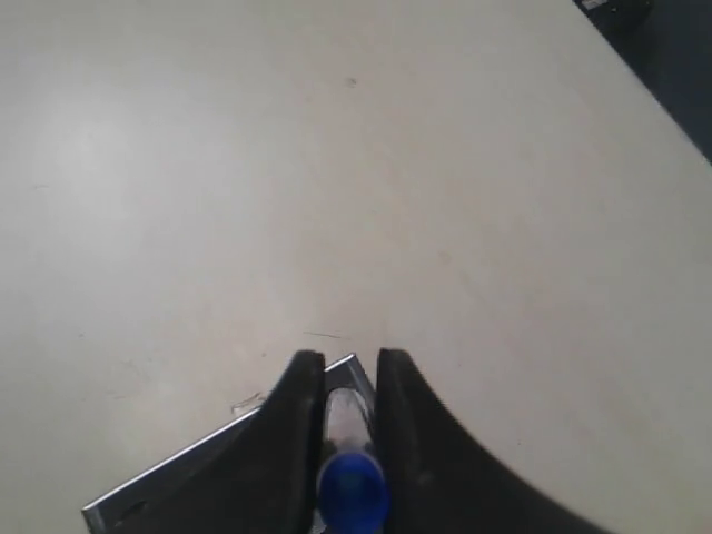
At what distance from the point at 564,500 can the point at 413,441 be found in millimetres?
255

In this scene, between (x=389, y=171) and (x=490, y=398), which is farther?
(x=389, y=171)

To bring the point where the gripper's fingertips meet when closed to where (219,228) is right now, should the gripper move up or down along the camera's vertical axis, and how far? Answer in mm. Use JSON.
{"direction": "up", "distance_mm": 41}

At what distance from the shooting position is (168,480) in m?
0.19

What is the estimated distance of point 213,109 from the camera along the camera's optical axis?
13.77 inches

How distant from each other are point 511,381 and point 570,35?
0.26 meters

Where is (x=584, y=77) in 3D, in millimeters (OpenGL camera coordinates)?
(165, 120, -397)

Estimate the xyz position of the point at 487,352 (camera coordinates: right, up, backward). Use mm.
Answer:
(76, -62, -314)

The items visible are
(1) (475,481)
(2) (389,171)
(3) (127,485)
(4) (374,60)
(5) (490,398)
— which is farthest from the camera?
(4) (374,60)

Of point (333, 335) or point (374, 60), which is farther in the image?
point (374, 60)

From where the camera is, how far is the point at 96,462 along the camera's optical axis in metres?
0.27

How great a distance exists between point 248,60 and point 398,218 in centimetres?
14.8

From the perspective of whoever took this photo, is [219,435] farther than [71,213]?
No

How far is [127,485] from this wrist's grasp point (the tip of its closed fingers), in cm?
11.4

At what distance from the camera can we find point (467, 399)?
0.30m

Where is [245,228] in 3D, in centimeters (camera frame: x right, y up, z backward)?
(-6.4, 0.9, -32.2)

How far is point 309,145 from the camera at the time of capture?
34.8 cm

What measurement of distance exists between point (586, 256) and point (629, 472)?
0.407 feet

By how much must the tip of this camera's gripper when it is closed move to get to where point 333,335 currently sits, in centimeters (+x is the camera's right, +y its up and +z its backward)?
(-1.1, -1.9, -18.6)

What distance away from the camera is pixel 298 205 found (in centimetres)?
33.2

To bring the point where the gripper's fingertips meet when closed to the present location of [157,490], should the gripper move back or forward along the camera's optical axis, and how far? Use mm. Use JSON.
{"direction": "forward", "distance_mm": 69}

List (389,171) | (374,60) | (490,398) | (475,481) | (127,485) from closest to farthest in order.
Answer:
(475,481)
(127,485)
(490,398)
(389,171)
(374,60)

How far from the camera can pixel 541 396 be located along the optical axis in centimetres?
30.8

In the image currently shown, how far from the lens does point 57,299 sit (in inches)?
11.59

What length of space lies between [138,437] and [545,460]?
21.2 cm

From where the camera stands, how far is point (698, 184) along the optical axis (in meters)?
0.37
